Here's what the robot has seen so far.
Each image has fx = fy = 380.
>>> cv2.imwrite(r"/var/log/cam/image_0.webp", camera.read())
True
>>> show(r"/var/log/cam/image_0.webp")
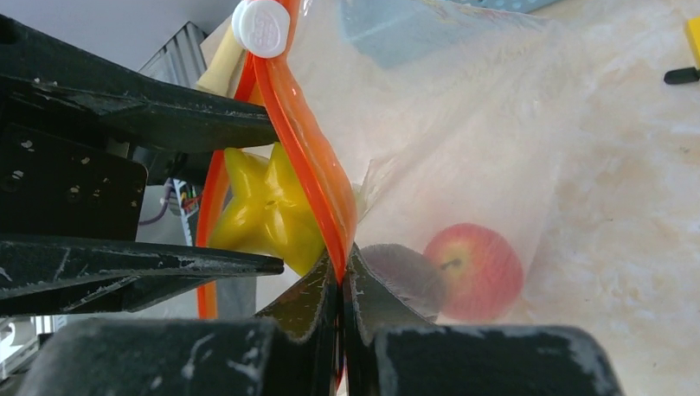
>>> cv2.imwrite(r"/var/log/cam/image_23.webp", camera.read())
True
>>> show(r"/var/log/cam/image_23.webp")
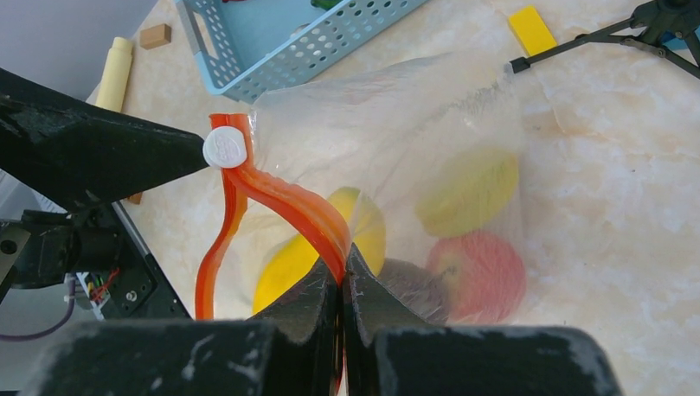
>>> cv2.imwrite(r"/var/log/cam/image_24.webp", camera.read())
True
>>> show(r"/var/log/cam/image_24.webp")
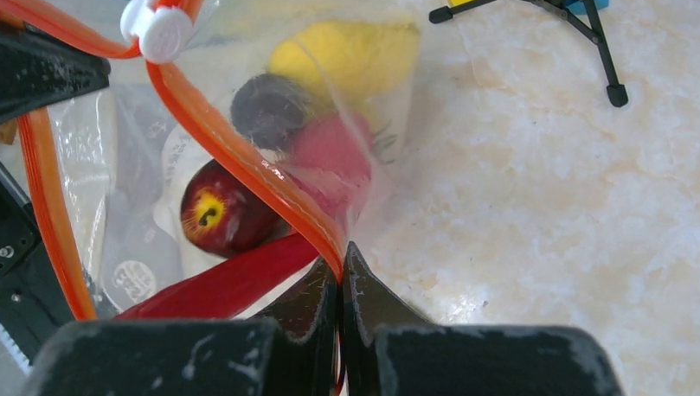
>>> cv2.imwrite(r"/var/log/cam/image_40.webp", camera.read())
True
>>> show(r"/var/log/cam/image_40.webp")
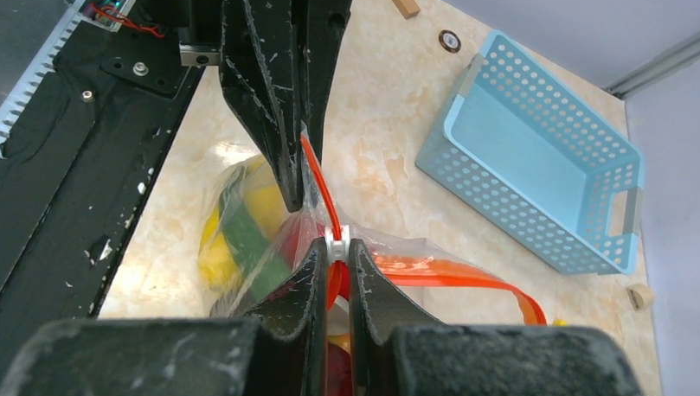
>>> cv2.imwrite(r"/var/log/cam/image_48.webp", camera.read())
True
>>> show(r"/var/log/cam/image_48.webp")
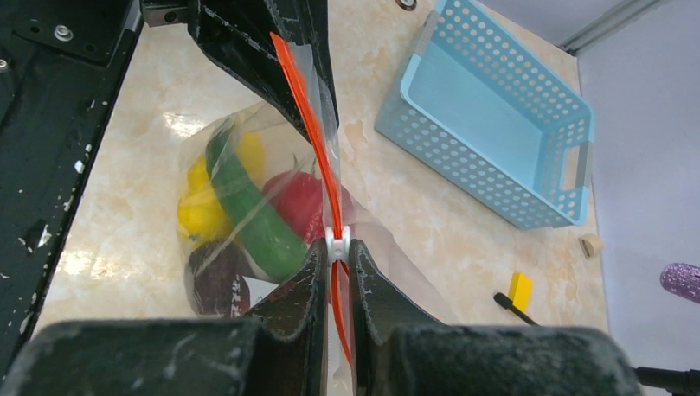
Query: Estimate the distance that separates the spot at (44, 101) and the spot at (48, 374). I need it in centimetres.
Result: 38.0 cm.
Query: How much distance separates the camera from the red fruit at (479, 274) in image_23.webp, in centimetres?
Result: 34.5 cm.
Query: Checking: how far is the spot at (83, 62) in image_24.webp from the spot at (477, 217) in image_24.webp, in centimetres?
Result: 32.5 cm.
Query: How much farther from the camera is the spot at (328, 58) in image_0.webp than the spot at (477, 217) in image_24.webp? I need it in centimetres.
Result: 7.3 cm.
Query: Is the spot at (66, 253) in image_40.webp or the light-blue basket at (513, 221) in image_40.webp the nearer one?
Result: The spot at (66, 253) in image_40.webp.
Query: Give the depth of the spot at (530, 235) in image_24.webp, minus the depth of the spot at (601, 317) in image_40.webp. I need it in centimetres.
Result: -16.4 cm.
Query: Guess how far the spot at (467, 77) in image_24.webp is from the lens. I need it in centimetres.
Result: 37.0 cm.
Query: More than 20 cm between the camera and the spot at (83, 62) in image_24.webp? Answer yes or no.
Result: No.
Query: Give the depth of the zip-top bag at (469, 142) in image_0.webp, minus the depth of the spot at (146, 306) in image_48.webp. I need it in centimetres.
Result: 6.7 cm.
